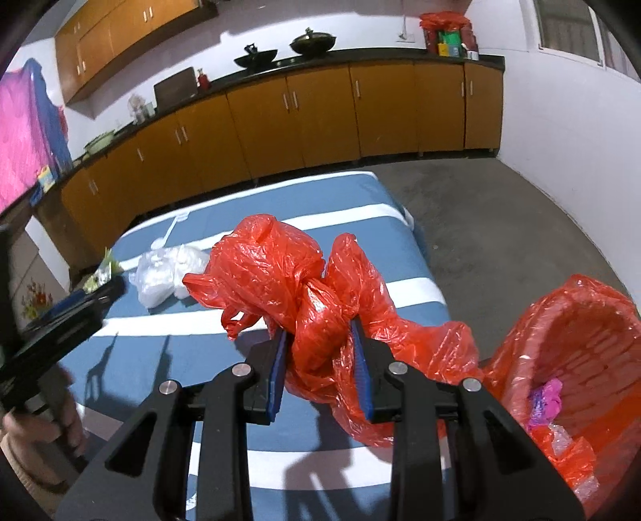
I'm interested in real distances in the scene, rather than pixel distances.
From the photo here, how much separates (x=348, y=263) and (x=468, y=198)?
1.34 m

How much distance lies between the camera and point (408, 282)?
0.21m

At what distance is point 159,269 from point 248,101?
1.42 metres

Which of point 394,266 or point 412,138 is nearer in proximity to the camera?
point 394,266

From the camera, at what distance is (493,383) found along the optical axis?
0.14 meters

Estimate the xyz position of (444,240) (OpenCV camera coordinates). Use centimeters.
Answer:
(52.8, -8.6, 95.5)

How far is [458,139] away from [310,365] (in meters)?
1.89

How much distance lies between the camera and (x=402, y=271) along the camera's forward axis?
22.1 cm

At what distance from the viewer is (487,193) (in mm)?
1157

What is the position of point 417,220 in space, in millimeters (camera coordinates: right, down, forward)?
(456, -190, 1083)

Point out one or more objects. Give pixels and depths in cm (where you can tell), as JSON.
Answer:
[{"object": "blue striped table", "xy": [168, 361], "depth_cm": 18.7}, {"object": "red-lined trash basket", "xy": [581, 361]}, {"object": "crumpled red plastic bag", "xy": [289, 277], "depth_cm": 10.9}]

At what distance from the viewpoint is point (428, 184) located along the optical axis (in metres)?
1.30

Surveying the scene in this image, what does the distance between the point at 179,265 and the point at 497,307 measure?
888 mm

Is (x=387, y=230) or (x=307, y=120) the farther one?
(x=307, y=120)

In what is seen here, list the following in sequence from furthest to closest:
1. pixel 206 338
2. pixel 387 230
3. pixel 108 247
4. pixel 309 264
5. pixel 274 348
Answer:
pixel 108 247, pixel 387 230, pixel 206 338, pixel 309 264, pixel 274 348

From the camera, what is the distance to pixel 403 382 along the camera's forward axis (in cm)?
6.7

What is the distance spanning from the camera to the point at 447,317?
18.5 centimetres

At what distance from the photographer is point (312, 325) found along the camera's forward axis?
0.322ft
